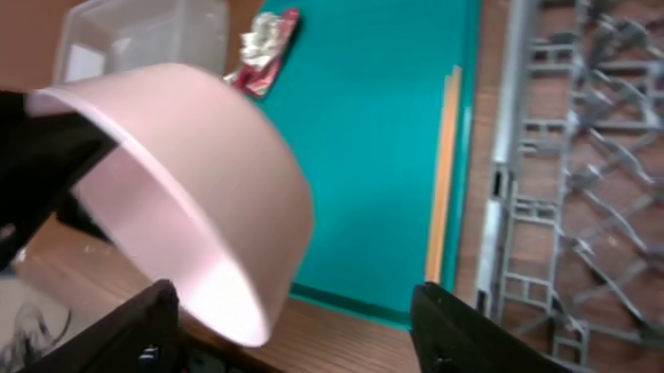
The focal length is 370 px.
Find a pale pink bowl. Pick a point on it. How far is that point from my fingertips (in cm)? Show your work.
Where the fingertips would meet: pixel (293, 301), depth: about 9.5 cm
Pale pink bowl: pixel (195, 196), depth: about 9.4 cm
Forward = object depth - fingertip depth = 9.4 - 9.5 = -0.1 cm
Right of the fingertips: about -2.5 cm
Down from the fingertips: about -2.7 cm
Straight-line distance = sqrt(forward^2 + right^2 + down^2) = sqrt((-0.1)^2 + (-2.5)^2 + (-2.7)^2) = 3.7 cm
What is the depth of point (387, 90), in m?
0.437
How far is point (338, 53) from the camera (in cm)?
48.0
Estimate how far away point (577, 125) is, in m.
0.324
